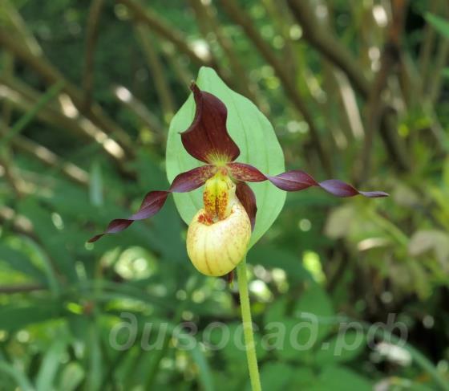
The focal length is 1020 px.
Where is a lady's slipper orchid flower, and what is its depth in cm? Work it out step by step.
Position in the image: (221, 191)
Endpoints: (91, 239), (385, 193)
Span in the image = √((385 − 91)² + (239 − 193)²) = 298 px
Real span ≈ 9.7 cm
Depth = focal length × real span ÷ span in the image = 1020 × 9.7 ÷ 298 = 33.2 cm
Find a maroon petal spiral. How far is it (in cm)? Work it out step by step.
Position in the image: (297, 181)
Endpoints: (229, 169), (386, 195)
Span in the image = √((386 − 229)² + (195 − 169)²) = 159 px
Real span ≈ 5.1 cm
Depth = focal length × real span ÷ span in the image = 1020 × 5.1 ÷ 159 = 32.7 cm
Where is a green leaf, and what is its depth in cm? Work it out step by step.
Position in the image: (248, 144)
Endpoints: (198, 75), (268, 227)
Span in the image = √((268 − 198)² + (227 − 75)²) = 167 px
Real span ≈ 5.5 cm
Depth = focal length × real span ÷ span in the image = 1020 × 5.5 ÷ 167 = 33.6 cm
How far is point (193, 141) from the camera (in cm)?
33.2
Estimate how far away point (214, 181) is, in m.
0.34
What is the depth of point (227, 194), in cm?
34.6
